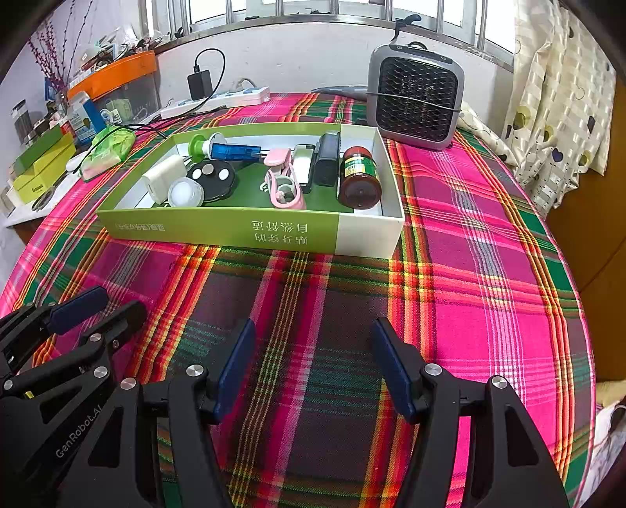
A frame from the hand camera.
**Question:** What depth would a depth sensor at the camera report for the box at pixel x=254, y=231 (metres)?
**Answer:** 0.141 metres

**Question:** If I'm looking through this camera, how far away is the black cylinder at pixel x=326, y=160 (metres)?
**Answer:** 0.176 metres

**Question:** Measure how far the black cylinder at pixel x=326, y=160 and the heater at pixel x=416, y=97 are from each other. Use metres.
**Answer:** 0.156 metres

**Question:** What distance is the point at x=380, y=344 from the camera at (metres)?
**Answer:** 0.100 metres

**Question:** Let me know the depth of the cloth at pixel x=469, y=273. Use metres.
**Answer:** 0.142 metres

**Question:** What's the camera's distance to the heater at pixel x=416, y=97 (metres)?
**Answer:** 0.208 metres

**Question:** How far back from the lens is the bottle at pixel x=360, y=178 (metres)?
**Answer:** 0.157 metres

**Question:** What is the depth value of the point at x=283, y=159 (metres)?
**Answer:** 0.183 metres

